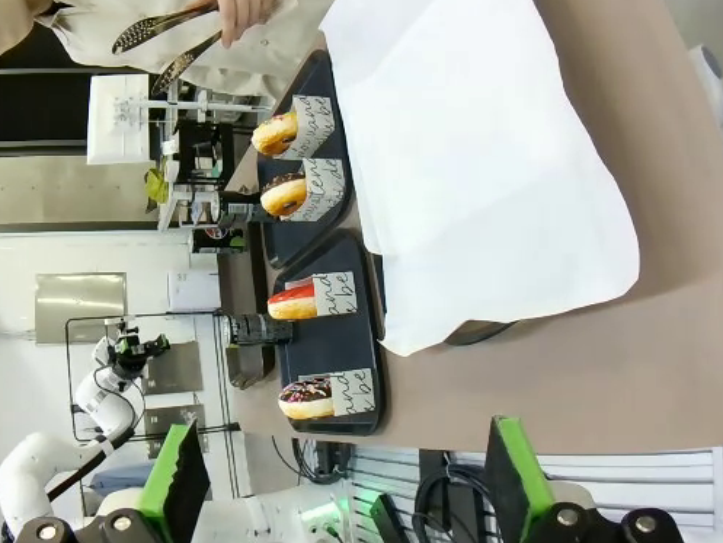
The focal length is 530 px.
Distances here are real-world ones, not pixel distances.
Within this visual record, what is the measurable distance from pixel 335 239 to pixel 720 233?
51.0cm

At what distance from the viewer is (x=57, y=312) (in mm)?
3390

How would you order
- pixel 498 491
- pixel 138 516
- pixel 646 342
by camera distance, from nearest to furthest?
1. pixel 138 516
2. pixel 498 491
3. pixel 646 342

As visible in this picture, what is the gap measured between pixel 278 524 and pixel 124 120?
2.098 m

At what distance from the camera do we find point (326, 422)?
741 mm

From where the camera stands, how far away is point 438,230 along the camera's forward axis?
18.69 inches

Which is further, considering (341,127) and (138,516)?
(341,127)

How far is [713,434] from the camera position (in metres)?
0.261

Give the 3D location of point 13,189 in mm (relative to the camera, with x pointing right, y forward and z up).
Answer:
(-2627, 3360, 638)

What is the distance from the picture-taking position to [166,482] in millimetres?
105

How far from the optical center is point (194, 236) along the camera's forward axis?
1.037m

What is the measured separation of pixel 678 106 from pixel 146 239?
3.945 metres

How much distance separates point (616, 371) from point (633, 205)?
113 millimetres

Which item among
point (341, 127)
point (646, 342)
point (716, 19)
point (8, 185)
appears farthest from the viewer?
point (8, 185)

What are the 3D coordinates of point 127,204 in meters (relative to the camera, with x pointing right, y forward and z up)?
(-1.798, 3.765, 0.525)

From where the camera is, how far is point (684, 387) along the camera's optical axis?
28.3cm

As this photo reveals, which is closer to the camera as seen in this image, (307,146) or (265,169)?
(307,146)

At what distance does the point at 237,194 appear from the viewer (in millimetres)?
1074

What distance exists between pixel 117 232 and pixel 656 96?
394.6cm

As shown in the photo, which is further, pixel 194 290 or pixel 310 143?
pixel 194 290

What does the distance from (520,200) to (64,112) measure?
13.867 feet

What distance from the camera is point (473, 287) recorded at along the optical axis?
17.84 inches

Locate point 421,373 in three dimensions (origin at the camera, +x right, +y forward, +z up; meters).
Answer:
(0.063, 0.541, -0.106)
